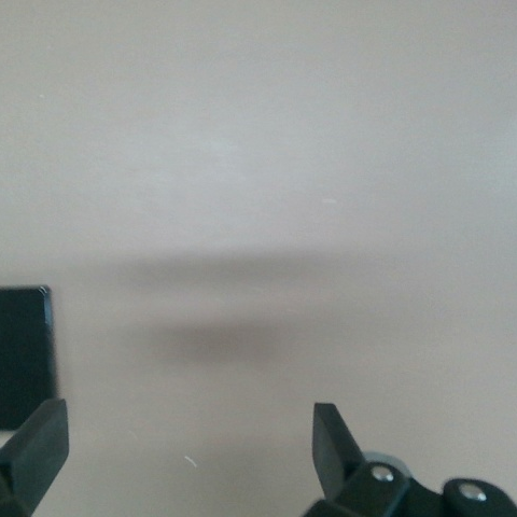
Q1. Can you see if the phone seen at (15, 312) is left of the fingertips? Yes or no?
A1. Yes

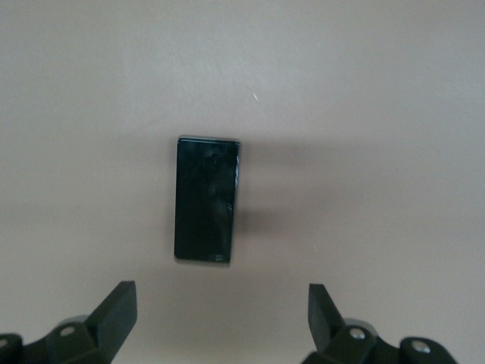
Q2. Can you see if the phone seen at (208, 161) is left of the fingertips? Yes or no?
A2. Yes

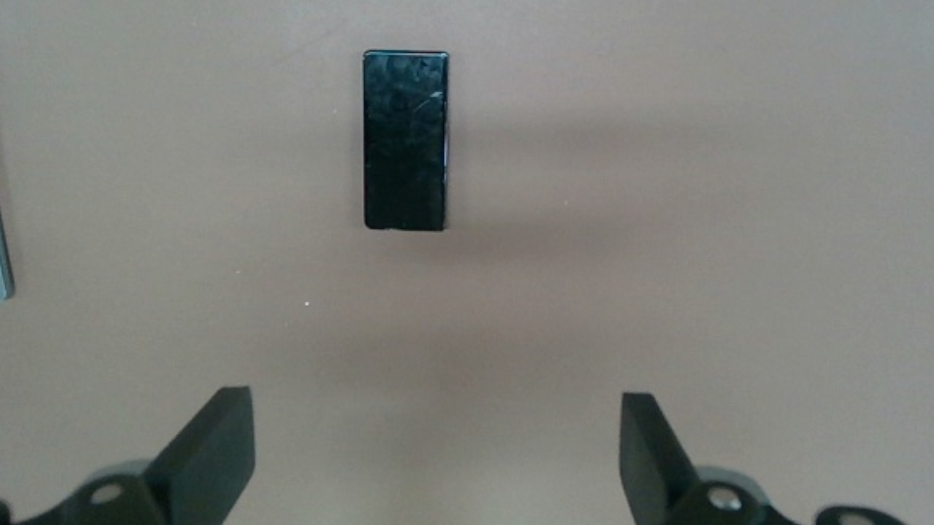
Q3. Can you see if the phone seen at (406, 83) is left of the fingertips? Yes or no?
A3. Yes

